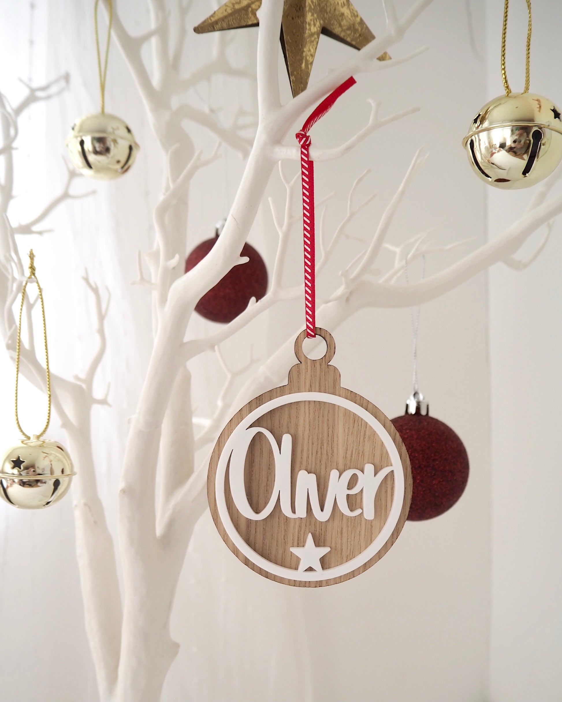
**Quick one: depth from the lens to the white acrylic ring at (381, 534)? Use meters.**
About 0.36 metres.

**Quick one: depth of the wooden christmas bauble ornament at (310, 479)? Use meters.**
About 0.36 metres.

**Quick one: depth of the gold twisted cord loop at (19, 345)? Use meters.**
About 0.48 metres.

